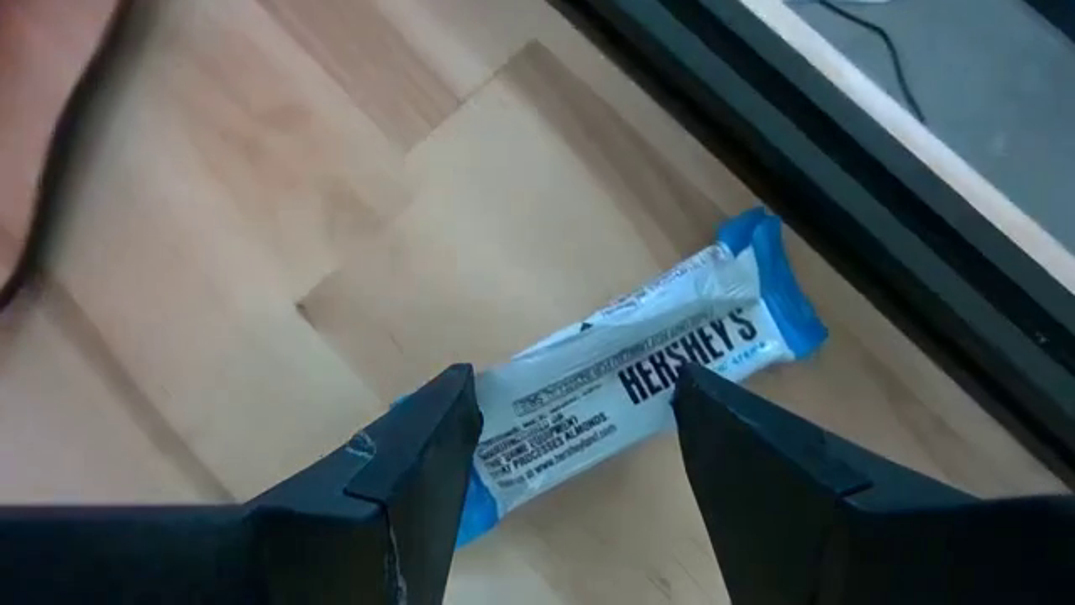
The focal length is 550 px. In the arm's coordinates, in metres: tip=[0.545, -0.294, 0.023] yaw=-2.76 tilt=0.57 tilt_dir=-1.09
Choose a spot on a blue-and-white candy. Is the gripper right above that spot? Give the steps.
Blue-and-white candy: pixel (630, 378)
Going straight down, the gripper lands at: (587, 392)
Gap right in the picture ≈ 0.009 m
Gap up in the picture ≈ 0.002 m
Picture right, in the arm's axes = (cos(yaw), sin(yaw)) = (cos(-2.76), sin(-2.76)) = (-0.928, -0.372)
Picture up, in the arm's axes = (-sin(yaw), cos(yaw)) = (0.372, -0.928)
Move = gap right · picture right + gap up · picture up = 0.009 · (-0.928, -0.372) + 0.002 · (0.372, -0.928) = (-0.008, -0.005) m
Target = tip + move = (0.545, -0.294) + (-0.008, -0.005) = (0.537, -0.299) m
Distance to move = √((-0.008)² + (-0.005)²) = 0.009 m
Lined up (within 0.02 m)? 0.009 < 0.02, so yes
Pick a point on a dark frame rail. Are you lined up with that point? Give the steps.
Dark frame rail: pixel (874, 187)
Going straight down, the gripper lands at: (587, 392)
Gap right in the picture ≈ 0.059 m
Gap up in the picture ≈ 0.040 m
Picture right, in the arm's axes = (cos(yaw), sin(yaw)) = (cos(-2.76), sin(-2.76)) = (-0.928, -0.372)
Picture up, in the arm's axes = (-sin(yaw), cos(yaw)) = (0.372, -0.928)
Move = gap right · picture right + gap up · picture up = 0.059 · (-0.928, -0.372) + 0.040 · (0.372, -0.928) = (-0.040, -0.059) m
Target = tip + move = (0.545, -0.294) + (-0.040, -0.059) = (0.505, -0.353) m
Distance to move = √((-0.040)² + (-0.059)²) = 0.071 m
Lined up (within 0.02 m)? 0.071 ≥ 0.02, so no
